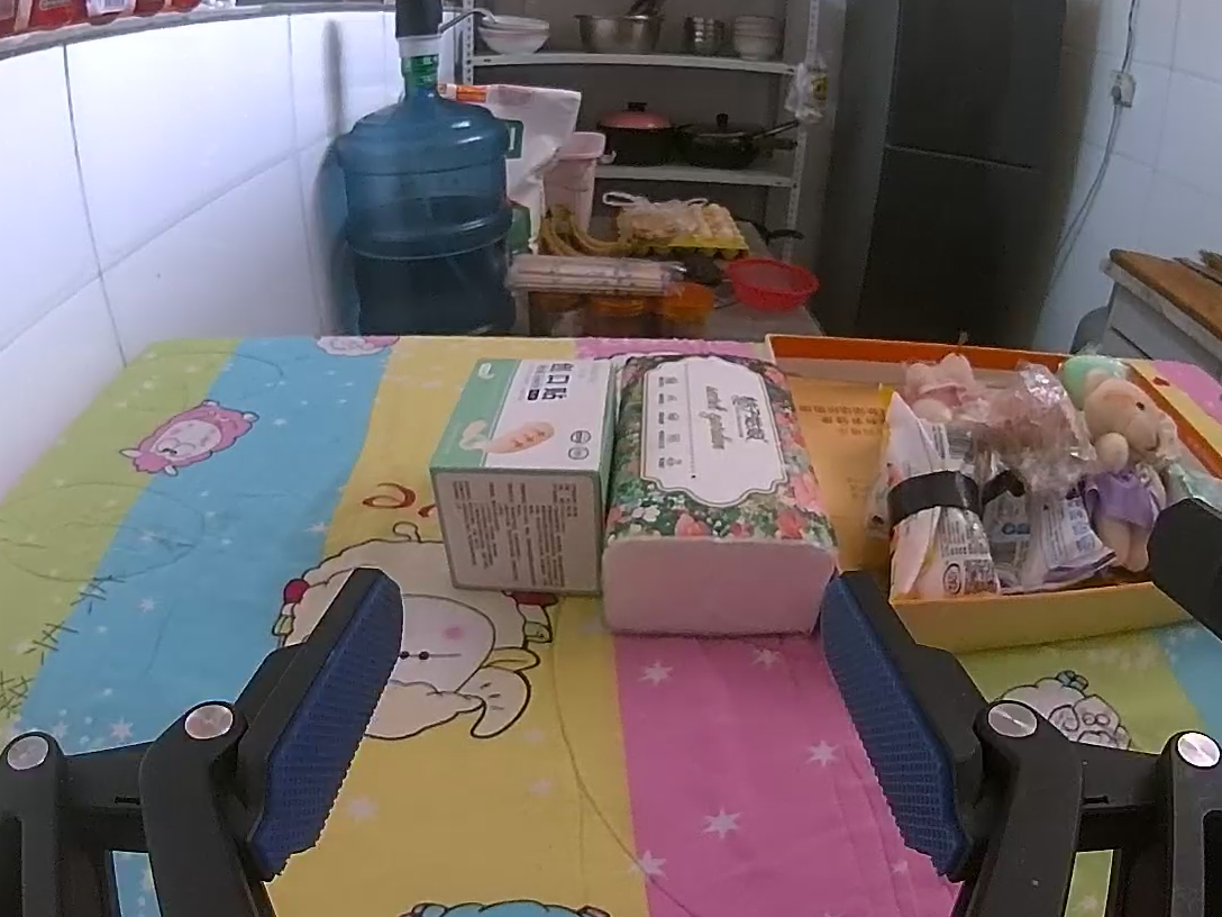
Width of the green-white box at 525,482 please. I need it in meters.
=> 0.066 meters
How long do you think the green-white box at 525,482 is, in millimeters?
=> 104 millimeters
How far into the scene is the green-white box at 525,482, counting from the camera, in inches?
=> 10.0 inches
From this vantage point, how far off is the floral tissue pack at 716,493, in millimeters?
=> 253 millimeters
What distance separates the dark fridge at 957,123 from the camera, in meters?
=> 1.703 meters
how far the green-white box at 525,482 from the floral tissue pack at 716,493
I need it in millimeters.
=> 71 millimeters
